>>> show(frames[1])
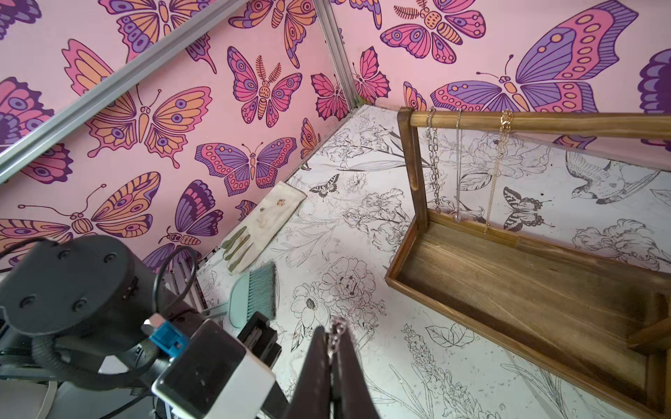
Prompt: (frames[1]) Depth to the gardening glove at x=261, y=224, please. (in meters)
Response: 0.634 m.

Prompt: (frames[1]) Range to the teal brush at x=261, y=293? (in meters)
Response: 0.509 m.

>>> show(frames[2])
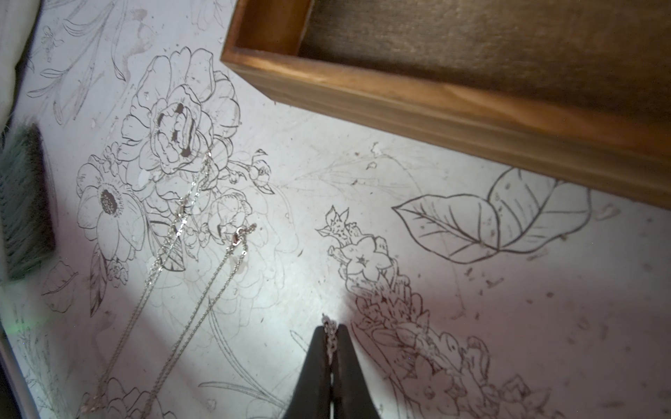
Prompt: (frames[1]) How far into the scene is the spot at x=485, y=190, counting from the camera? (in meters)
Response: 0.456 m.

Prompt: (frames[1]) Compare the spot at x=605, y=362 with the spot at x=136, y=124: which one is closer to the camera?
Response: The spot at x=605, y=362.

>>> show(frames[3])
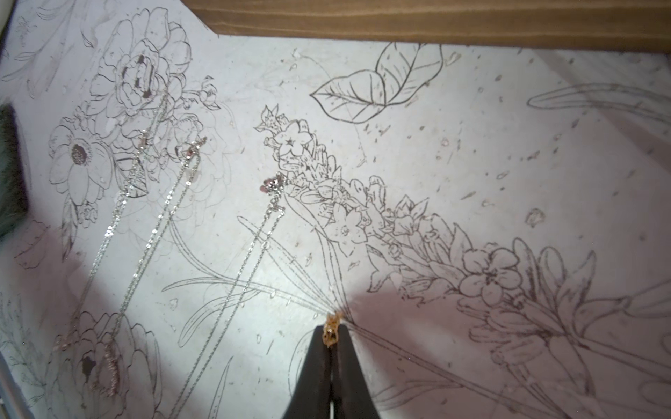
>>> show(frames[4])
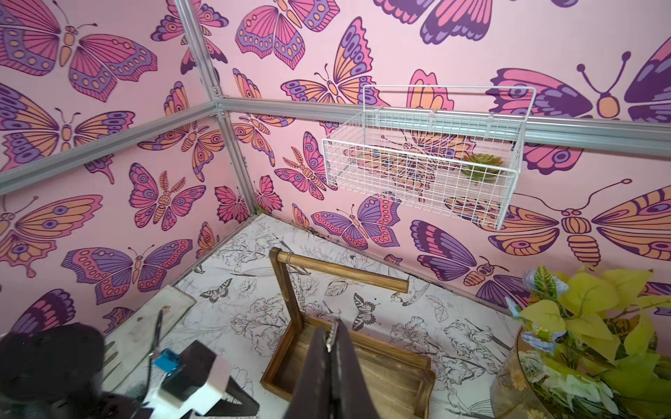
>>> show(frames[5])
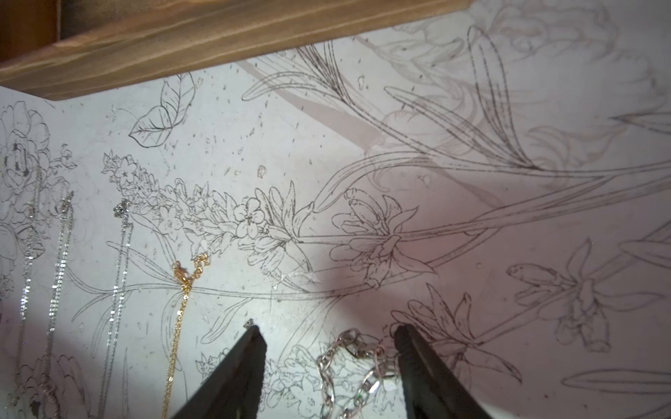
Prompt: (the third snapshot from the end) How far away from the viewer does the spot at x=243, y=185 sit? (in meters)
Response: 0.138 m.

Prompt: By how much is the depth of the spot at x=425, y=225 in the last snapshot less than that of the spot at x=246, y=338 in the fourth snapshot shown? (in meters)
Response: 0.450 m.

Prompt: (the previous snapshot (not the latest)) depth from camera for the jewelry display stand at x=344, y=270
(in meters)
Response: 0.372 m.

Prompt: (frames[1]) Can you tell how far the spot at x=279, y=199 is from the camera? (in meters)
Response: 0.668 m.

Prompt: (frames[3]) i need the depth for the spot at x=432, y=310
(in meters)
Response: 0.100 m.

